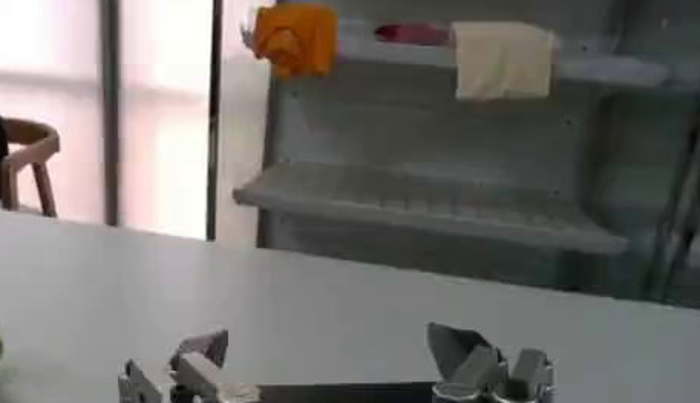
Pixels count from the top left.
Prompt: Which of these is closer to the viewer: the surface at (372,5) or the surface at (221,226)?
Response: the surface at (221,226)

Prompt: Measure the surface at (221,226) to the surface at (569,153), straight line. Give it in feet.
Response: 3.2ft

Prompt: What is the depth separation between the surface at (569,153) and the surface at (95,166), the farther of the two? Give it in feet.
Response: 1.6ft

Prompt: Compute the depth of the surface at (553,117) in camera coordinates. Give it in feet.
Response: 4.8ft

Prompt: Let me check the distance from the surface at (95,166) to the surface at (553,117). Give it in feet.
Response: 5.4ft

